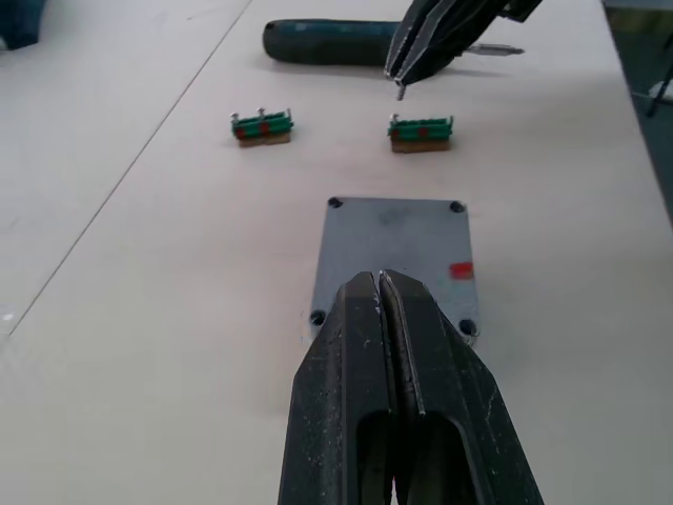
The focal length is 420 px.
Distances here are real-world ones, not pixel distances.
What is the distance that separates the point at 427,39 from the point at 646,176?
0.21m

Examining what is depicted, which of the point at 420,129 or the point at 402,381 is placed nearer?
the point at 402,381

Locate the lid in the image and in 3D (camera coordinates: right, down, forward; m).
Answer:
[394, 253], at (0.027, 0.001, 0.193)

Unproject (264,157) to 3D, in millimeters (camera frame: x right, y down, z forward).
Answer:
(-56, -74, 322)

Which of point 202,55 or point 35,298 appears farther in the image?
point 202,55

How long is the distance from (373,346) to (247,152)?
0.944 feet

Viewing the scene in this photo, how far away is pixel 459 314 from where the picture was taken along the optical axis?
0.579 ft

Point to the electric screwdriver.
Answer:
(337, 41)

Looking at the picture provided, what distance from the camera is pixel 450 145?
0.31 meters

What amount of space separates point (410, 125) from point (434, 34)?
0.12 metres

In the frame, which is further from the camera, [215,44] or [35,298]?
[215,44]

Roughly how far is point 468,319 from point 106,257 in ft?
0.77

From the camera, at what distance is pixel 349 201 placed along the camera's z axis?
218 mm

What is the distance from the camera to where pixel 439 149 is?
0.31m

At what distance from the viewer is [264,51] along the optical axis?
1.374ft

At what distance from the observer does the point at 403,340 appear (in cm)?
6.7

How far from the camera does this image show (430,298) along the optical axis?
7.6cm

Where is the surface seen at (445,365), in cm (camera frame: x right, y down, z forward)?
(1.6, 1.7, 6.2)

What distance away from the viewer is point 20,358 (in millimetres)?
232
